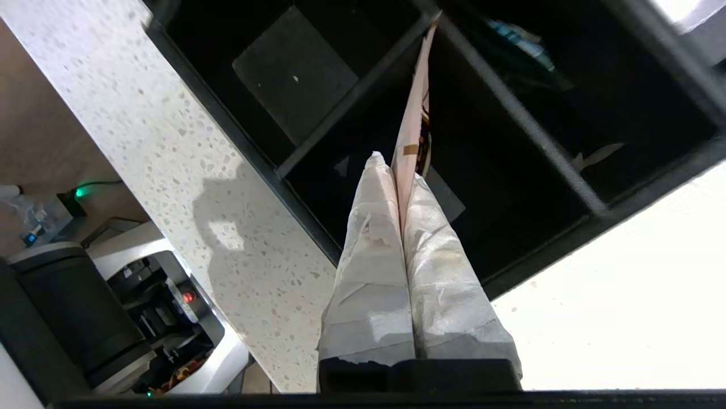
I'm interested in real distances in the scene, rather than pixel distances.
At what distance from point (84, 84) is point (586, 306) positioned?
12.51 inches

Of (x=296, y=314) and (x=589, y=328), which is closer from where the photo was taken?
(x=589, y=328)

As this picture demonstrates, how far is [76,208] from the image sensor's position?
1302 mm

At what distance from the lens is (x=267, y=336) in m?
0.217

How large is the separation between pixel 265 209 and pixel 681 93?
187 mm

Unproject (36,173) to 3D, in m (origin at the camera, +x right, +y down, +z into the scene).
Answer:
(-1.220, -0.124, 1.335)

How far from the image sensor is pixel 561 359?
0.178 meters

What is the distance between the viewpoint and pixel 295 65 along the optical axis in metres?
0.189

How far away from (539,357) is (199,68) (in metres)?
0.223

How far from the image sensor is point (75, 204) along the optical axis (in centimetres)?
130.6

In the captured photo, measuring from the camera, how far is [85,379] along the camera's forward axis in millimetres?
342

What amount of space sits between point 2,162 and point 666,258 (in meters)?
1.950

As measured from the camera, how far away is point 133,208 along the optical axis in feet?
3.992

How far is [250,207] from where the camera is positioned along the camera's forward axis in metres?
0.214

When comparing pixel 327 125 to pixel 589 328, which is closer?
pixel 327 125

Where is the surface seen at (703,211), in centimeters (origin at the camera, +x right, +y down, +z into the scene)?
(15.4, 0.2, 16.2)

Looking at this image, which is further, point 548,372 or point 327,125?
point 548,372
